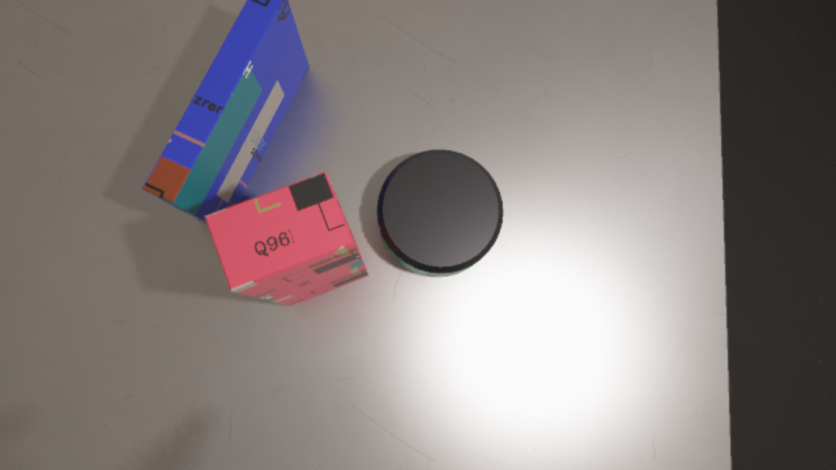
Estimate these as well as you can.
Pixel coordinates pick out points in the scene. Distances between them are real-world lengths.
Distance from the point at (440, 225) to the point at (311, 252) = 0.139 meters
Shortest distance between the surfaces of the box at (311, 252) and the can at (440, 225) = 0.018 meters
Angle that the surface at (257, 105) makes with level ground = 90 deg
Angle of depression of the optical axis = 80 deg
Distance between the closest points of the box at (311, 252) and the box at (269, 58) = 0.041 meters
